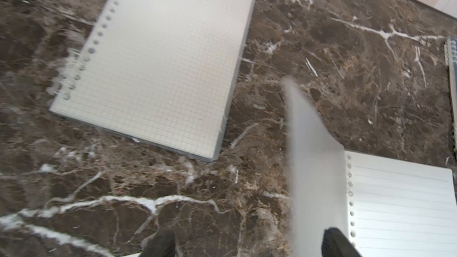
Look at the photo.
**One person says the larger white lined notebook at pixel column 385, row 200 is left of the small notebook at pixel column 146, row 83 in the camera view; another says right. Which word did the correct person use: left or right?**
right

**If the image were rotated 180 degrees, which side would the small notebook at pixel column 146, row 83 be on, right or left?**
right

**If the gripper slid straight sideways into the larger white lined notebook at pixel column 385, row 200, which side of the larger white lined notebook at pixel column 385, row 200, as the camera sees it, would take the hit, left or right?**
left

